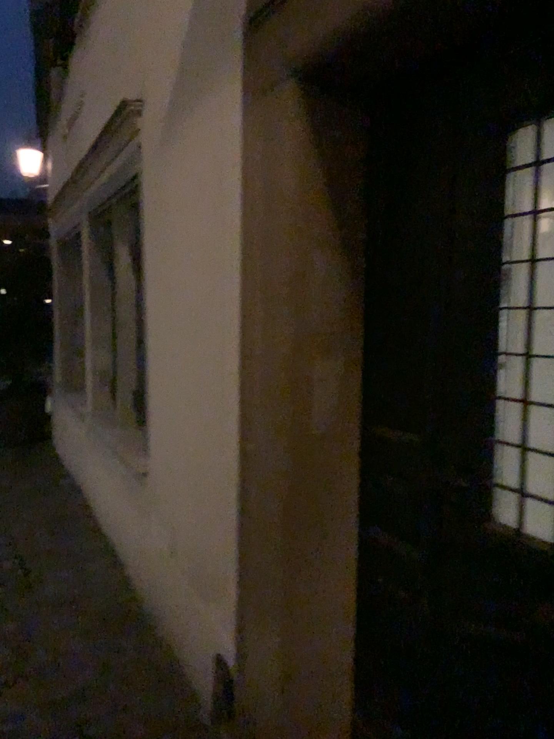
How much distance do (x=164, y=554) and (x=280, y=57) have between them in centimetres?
202

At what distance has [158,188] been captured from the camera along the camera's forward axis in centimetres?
262

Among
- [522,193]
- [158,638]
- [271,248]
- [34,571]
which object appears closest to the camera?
[522,193]

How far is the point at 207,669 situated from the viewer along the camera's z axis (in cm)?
208

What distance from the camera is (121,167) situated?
327cm

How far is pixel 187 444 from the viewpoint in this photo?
221 centimetres

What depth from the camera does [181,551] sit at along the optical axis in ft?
7.34

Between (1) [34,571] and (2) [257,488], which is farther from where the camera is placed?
(1) [34,571]

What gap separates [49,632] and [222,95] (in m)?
2.32

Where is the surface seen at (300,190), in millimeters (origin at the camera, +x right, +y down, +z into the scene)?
(62, -437, 1581)

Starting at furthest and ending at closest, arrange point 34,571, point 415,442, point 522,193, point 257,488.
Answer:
point 34,571 → point 257,488 → point 415,442 → point 522,193

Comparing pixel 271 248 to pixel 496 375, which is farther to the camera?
pixel 271 248

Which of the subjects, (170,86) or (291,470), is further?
(170,86)

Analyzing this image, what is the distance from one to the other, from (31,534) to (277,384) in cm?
300

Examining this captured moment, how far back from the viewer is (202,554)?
2154mm

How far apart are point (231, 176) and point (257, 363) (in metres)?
0.59

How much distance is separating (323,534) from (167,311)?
4.13 ft

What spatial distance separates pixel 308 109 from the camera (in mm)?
1621

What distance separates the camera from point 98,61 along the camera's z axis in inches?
148

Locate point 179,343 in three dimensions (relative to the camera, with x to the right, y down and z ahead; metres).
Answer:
(-0.38, -0.07, 2.39)

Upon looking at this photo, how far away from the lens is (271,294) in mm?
1668

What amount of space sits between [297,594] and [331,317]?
0.75 metres

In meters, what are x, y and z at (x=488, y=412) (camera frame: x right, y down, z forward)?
(0.47, 0.12, 1.38)
